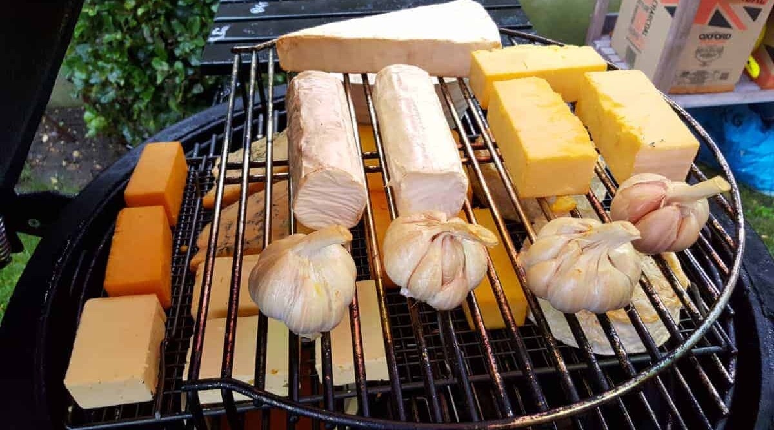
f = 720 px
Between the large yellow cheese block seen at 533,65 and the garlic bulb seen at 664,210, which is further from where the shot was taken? The large yellow cheese block
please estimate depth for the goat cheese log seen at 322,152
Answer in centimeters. 45.8 cm
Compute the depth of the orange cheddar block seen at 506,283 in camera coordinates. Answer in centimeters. 48.8 cm
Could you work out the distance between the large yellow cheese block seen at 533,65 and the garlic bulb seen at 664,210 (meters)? 0.173 m
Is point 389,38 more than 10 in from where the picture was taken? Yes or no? Yes
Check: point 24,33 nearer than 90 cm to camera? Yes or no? Yes
